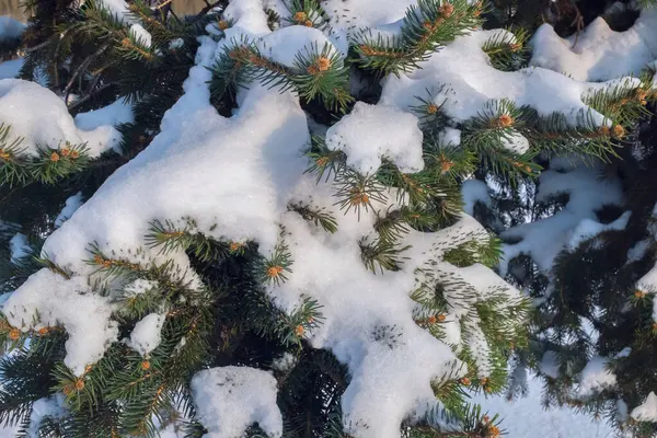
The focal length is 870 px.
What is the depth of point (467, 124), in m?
0.98
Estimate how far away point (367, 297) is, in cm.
102.3
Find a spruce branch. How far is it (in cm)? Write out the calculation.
Position in the image: (275, 75)
Edge pixels: (214, 66), (347, 80)
Size in pixels = sqrt((347 - 214)^2 + (80 - 66)^2) = 134 px
True size ≈ 15.0 cm
Depth = focal length * true size / size in pixels = 870 * 15.0 / 134 = 97.4 cm
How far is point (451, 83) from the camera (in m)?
1.01
